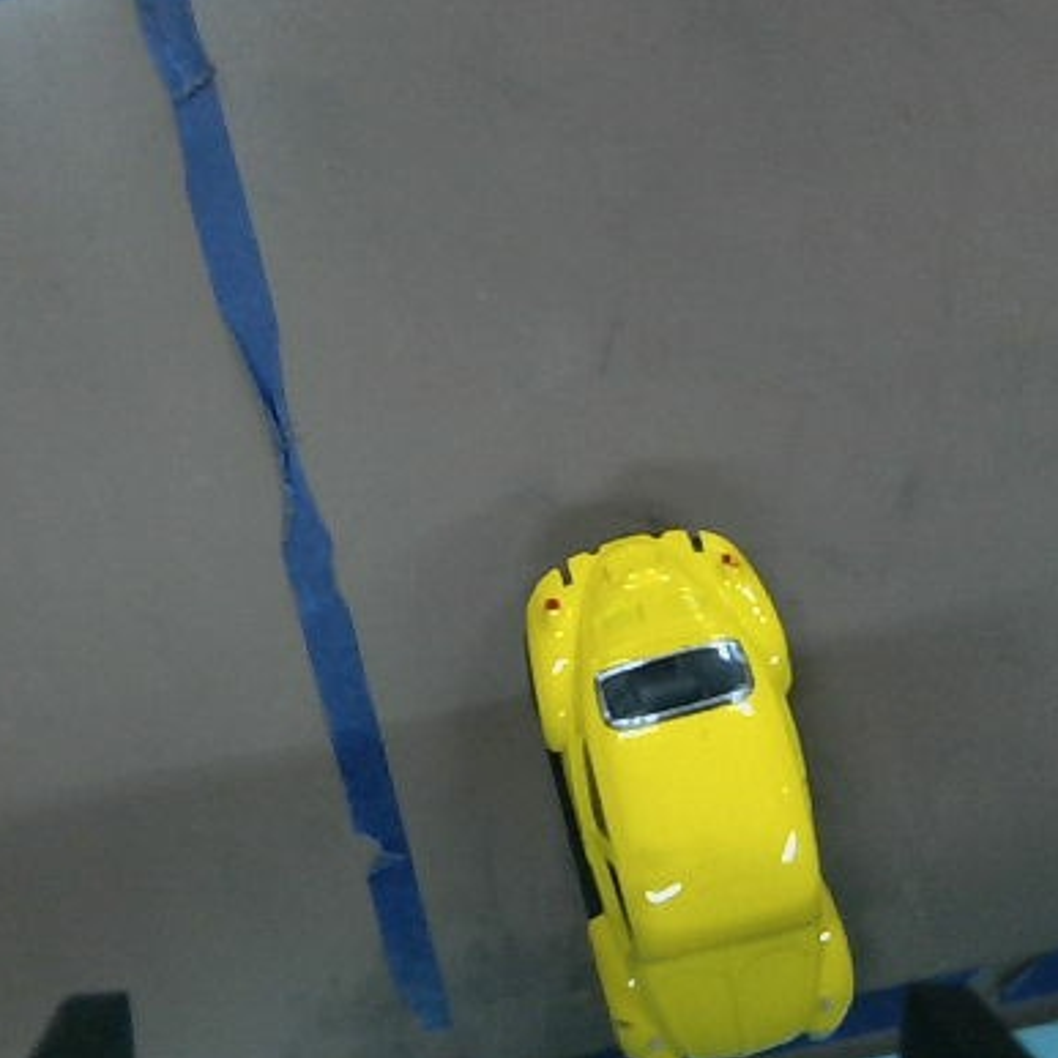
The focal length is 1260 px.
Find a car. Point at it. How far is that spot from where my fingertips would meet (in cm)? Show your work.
Where the fingertips would meet: pixel (512, 1029), depth ≈ 16.0 cm
Car: pixel (657, 643), depth ≈ 22.2 cm
Ahead = object depth − fingertip depth = 22.2 − 16.0 = 6.2 cm
Right of the fingertips ≈ 3.0 cm
Down from the fingertips ≈ -4.4 cm
Straight-line distance = √(ahead² + right² + down²) = √(6.2² + 3.0² + (-4.4)²) = 8.2 cm
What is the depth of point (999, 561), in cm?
24.6
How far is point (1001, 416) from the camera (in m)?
0.24
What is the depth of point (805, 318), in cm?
23.6
